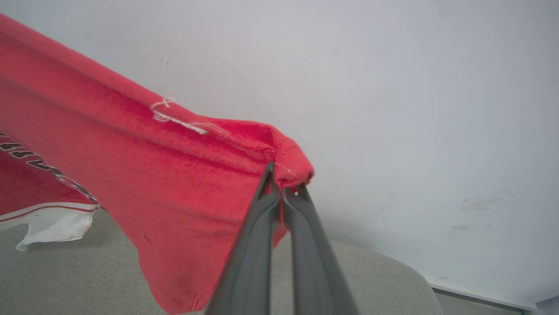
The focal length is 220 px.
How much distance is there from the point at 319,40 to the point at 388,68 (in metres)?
0.122

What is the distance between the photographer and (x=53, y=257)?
337mm

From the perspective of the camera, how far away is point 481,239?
54.6cm

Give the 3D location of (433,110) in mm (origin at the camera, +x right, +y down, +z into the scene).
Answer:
(276, -79, 379)

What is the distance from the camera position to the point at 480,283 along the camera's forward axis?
0.659 meters

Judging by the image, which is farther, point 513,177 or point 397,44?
point 513,177

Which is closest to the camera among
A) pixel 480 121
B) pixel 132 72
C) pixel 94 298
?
pixel 94 298

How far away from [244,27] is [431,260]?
79.3 centimetres

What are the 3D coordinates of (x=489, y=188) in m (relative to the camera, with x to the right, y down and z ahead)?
(0.461, 0.074, 0.454)

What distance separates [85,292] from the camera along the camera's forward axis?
31.0 cm

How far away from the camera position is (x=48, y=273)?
0.318 metres

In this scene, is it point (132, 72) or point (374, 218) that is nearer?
point (132, 72)

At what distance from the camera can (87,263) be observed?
34.2 centimetres

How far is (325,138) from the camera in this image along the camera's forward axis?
0.451 meters

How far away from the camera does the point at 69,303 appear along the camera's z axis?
0.295m

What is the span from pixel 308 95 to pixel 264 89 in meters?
0.084

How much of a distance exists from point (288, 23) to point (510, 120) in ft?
1.385

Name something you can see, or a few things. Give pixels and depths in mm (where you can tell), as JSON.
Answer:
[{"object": "loose white thread", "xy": [175, 117]}, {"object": "pale wall", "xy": [414, 88], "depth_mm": 363}]
